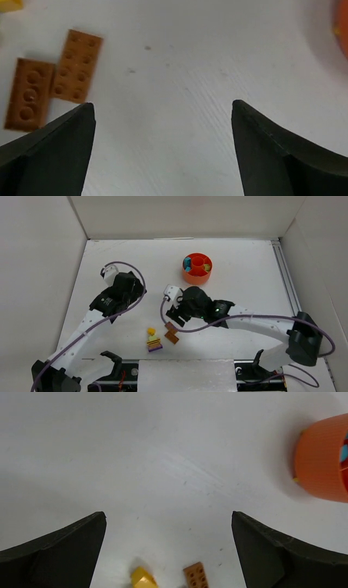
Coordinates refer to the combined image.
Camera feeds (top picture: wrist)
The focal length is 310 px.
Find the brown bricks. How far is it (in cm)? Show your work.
Pixel: (77, 66)
Endpoints: (66, 100), (86, 33)
Apparent size = sqrt((86 - 66)^2 + (100 - 33)^2) = 70 px
Actual size: about 6.3 cm
Depth = focal length * actual size / apparent size = 310 * 6.3 / 70 = 27.9 cm
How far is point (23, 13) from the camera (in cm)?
28.3
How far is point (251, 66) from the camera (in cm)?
30.4
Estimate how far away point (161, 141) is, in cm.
28.9
